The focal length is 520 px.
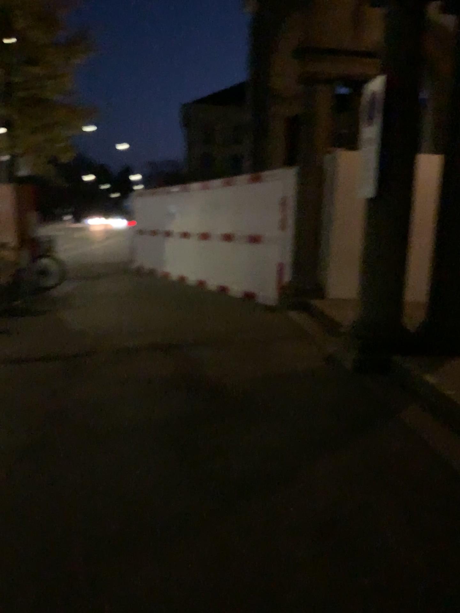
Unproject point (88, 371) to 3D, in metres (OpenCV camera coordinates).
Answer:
(-1.26, 0.64, 4.64)

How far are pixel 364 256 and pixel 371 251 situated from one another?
3.0 inches

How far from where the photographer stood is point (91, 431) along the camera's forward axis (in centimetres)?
334

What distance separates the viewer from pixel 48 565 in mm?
2033

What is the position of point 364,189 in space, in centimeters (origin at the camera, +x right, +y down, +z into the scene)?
(120, -98, 460)

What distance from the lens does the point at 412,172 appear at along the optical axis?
4578 millimetres

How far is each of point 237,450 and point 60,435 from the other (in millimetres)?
1130

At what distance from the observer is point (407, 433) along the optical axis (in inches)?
132

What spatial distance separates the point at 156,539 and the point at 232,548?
330 mm

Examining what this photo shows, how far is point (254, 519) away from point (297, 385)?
2007mm

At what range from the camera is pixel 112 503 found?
8.13ft

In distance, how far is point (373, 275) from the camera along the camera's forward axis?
183 inches

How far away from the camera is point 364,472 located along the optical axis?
2.84 meters

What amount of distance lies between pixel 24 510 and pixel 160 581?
851mm

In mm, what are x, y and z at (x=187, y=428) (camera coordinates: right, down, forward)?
(-276, 844, 3389)

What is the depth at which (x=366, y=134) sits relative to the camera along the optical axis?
4516 mm

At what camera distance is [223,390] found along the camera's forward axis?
13.6ft

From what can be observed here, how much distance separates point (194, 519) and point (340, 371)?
2.60m
